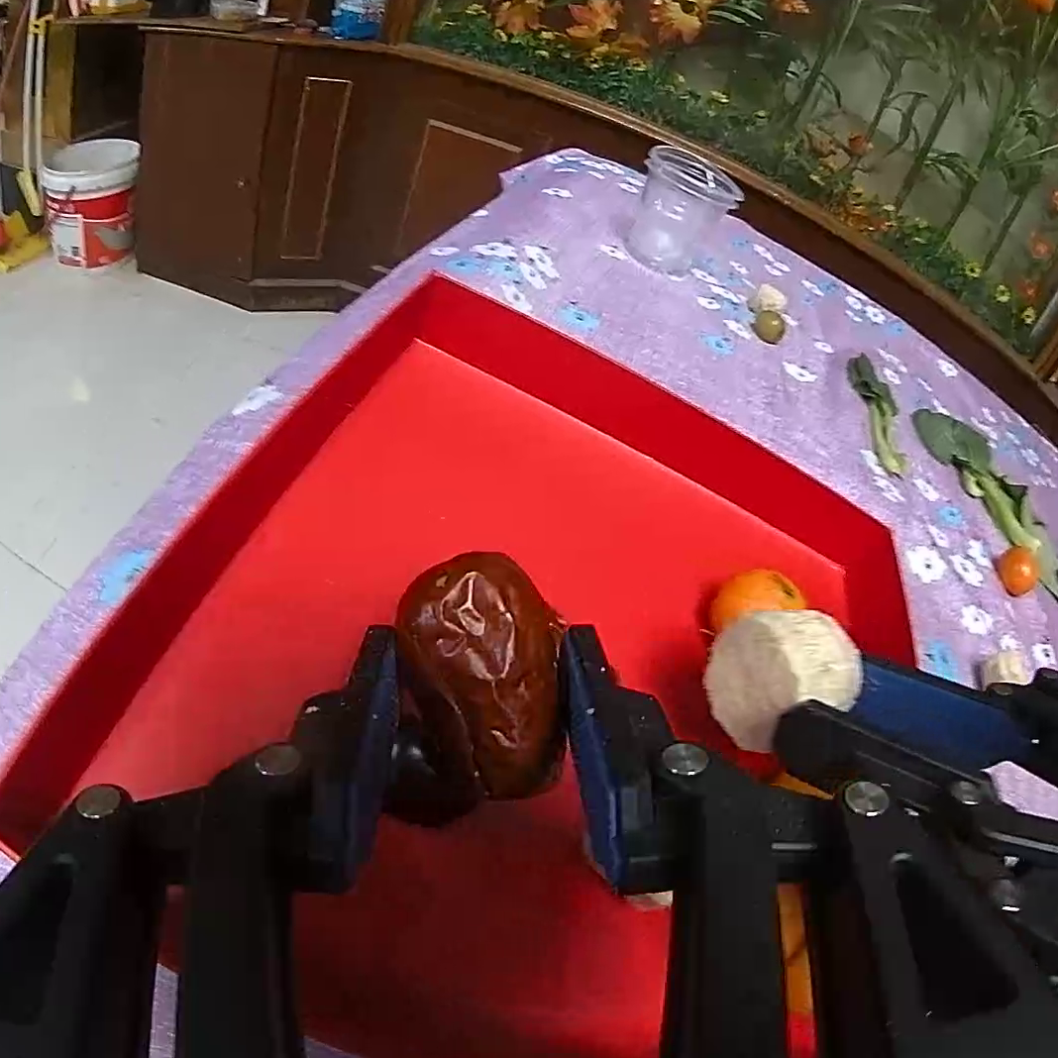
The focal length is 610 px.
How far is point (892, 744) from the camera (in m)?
0.095
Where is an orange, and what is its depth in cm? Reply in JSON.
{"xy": [762, 587], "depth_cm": 18.4}
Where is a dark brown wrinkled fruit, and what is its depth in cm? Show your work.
Pixel: (476, 632)
Edges: (405, 691), (555, 664)
Span in the image = sqrt((555 - 405)**2 + (691 - 664)**2) = 152 px
Actual span ~ 2.8 cm
Distance = focal length * actual span / span in the image = 610 * 2.8 / 152 = 11.2 cm
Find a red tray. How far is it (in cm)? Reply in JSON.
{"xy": [481, 959], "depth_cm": 11.0}
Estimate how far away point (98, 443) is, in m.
1.087
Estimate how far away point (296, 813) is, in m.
0.071
